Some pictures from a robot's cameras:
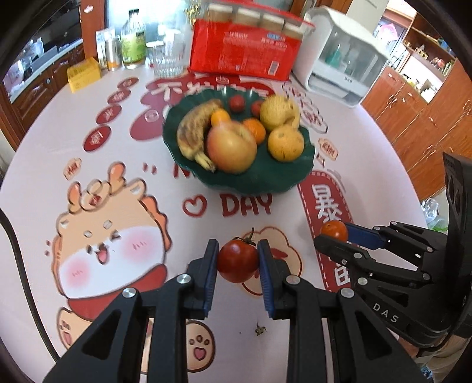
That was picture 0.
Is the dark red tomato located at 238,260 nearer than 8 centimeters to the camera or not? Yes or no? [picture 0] no
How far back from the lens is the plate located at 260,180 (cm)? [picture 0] 23.7 centimeters
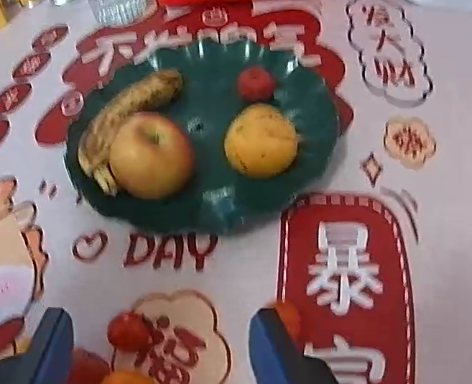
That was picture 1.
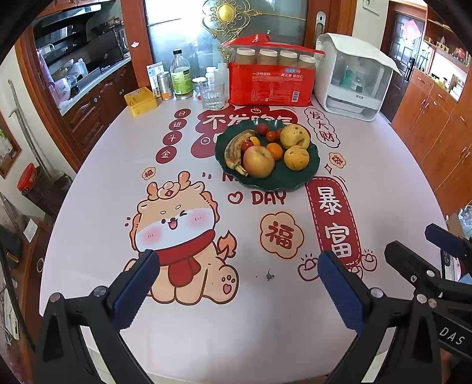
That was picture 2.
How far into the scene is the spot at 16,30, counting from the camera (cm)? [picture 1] 59.2 centimeters
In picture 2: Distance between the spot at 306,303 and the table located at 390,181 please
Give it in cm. 41.0 centimeters
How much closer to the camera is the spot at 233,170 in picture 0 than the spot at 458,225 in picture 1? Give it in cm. 10.1 centimeters
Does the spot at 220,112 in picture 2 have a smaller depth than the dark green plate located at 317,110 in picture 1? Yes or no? no
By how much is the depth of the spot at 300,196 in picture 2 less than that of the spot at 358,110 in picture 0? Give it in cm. 13.9 centimeters
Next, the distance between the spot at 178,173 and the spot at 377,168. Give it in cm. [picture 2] 52.8 centimeters
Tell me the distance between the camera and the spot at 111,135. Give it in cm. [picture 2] 51.9 centimeters
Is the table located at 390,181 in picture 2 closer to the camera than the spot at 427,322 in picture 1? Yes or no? no
